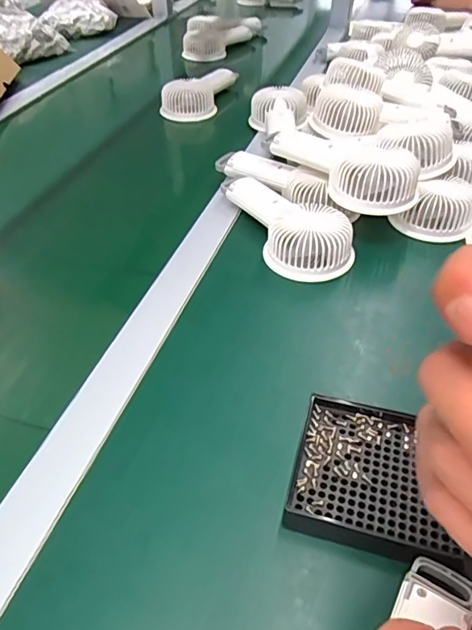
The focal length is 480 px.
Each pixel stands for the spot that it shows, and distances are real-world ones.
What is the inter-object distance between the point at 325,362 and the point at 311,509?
0.129m

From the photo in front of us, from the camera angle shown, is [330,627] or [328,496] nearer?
[330,627]

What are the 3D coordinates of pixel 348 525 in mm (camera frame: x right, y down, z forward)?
(66, 124, 285)

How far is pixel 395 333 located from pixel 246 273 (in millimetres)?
148

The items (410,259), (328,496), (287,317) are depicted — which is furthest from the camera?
(410,259)

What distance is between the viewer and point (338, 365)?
1.279ft

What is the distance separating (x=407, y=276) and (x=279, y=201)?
0.492 ft

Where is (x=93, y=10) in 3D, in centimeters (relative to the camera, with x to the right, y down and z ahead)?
(-30.3, -64.8, 103.1)

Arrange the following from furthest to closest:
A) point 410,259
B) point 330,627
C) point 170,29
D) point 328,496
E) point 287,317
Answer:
point 170,29 → point 410,259 → point 287,317 → point 328,496 → point 330,627

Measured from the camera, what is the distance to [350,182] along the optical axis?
0.470 meters

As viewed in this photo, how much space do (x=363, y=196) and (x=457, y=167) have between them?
137mm

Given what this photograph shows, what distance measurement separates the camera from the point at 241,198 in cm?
52.6

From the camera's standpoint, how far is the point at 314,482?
304mm

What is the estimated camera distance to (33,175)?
1.028 m

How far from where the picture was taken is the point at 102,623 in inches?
11.76

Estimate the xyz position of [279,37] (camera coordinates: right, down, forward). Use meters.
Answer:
(0.115, -0.743, 1.294)

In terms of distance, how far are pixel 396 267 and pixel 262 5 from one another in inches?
41.20

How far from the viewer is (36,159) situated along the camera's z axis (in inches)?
40.75

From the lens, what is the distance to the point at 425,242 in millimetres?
506

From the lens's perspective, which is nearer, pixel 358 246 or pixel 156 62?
pixel 358 246

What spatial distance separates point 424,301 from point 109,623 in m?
0.354

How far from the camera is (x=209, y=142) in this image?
0.808m
